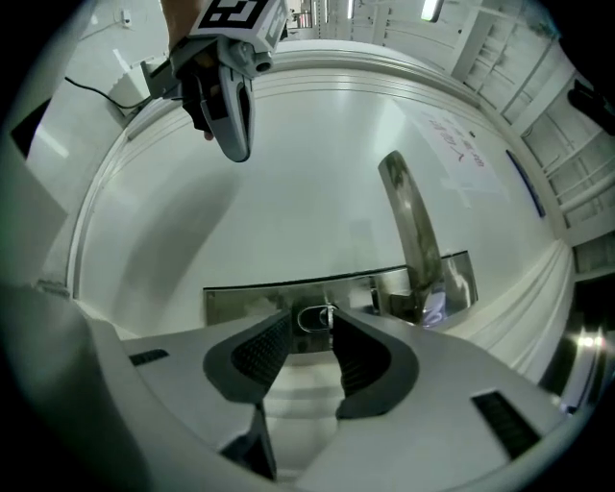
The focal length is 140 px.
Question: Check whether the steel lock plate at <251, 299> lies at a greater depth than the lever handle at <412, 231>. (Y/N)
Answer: Y

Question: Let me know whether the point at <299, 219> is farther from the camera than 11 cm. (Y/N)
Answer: Y

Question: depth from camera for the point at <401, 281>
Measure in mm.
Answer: Its depth is about 135 mm.

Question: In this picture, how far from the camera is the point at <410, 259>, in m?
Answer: Approximately 0.090 m.

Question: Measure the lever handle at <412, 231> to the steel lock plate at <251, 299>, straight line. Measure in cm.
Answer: Around 15.6 cm.

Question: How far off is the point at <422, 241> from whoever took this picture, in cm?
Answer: Roughly 8.3 cm.

